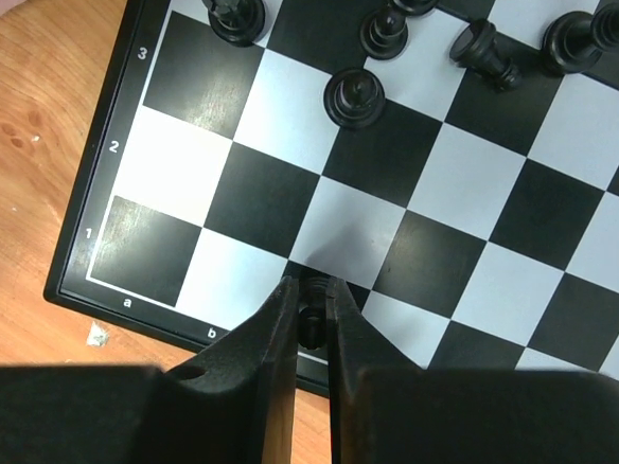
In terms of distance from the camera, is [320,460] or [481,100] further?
[320,460]

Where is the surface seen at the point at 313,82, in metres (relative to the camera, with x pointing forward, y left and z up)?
(0.149, -0.001, 0.049)

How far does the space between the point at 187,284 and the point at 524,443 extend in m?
0.147

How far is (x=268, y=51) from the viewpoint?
5.81 inches

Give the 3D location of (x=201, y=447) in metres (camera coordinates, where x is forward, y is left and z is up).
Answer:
(0.053, 0.012, -0.025)

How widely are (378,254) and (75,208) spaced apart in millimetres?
106

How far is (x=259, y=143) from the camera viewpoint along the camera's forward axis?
154 mm

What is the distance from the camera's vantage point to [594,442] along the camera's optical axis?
29 millimetres

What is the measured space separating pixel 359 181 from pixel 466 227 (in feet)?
0.135

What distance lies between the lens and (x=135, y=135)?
0.155 metres

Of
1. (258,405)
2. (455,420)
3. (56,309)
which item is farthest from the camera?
(56,309)

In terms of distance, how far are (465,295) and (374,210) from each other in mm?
46

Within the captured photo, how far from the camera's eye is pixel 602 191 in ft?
0.506

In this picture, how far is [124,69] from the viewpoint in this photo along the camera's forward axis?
151mm

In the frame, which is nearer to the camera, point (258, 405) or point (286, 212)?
point (258, 405)

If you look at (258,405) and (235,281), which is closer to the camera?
(258,405)

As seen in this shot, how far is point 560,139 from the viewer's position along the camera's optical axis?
0.494ft

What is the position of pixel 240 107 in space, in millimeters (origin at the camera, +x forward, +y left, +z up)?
(152, 23, 41)

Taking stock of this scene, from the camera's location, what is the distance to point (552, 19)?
14.3 centimetres

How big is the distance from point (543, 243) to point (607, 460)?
145 millimetres

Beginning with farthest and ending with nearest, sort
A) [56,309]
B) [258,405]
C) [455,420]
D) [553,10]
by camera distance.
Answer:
[56,309]
[553,10]
[258,405]
[455,420]

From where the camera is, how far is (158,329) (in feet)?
0.553
